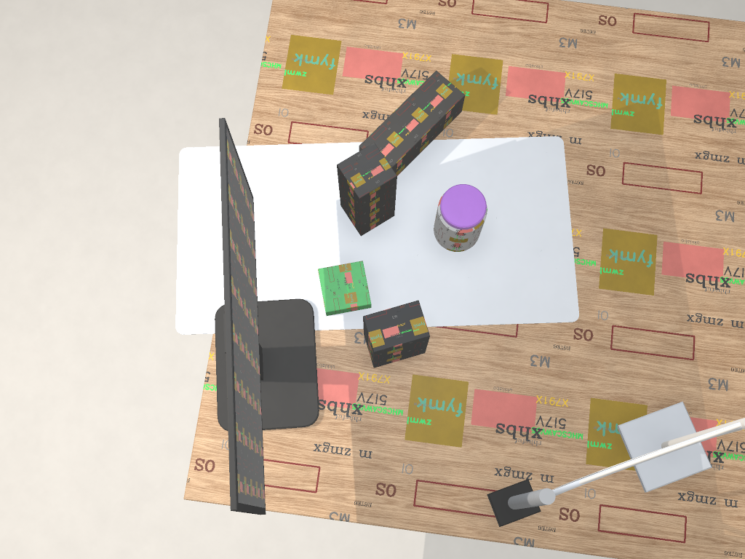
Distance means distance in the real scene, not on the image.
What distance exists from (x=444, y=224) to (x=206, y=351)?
0.94 metres

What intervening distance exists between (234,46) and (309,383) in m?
1.22

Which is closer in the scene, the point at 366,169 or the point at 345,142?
the point at 366,169

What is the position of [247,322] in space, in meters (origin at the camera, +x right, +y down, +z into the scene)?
(-0.176, 0.061, 1.342)

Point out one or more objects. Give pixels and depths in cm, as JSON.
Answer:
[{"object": "box", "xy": [344, 288], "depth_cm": 162.1}]

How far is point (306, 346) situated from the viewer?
1.61 metres

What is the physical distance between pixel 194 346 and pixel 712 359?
3.991 feet

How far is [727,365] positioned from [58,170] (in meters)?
1.67

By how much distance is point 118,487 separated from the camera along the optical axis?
2.21 m

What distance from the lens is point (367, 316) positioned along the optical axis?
1486 mm

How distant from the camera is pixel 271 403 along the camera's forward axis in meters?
1.59

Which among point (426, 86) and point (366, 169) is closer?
point (366, 169)

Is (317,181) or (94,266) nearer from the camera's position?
(317,181)

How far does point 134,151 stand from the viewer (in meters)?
2.43

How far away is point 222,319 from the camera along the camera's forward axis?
5.338 feet

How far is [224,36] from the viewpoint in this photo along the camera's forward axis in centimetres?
250.9

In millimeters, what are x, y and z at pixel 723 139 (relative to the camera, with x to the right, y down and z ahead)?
(637, -254, 1724)

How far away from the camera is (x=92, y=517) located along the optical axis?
2.19m
